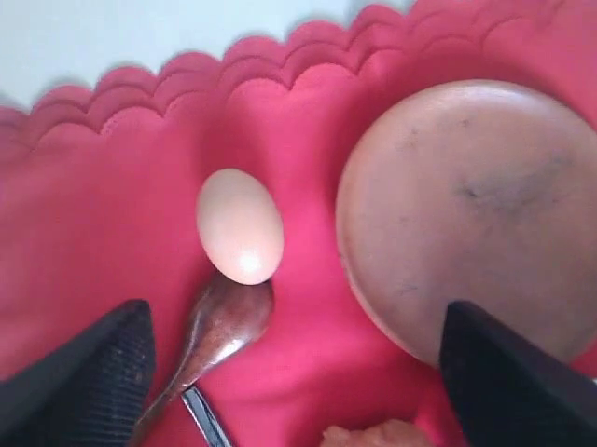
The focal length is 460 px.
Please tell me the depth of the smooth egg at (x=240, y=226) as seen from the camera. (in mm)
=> 213
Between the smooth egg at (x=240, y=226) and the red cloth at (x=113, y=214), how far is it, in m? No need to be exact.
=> 0.08
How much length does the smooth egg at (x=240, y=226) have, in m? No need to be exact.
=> 0.06
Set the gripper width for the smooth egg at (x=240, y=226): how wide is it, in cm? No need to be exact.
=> 4
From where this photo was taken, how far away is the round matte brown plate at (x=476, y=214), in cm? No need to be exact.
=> 24
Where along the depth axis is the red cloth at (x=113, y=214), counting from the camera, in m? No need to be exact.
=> 0.25
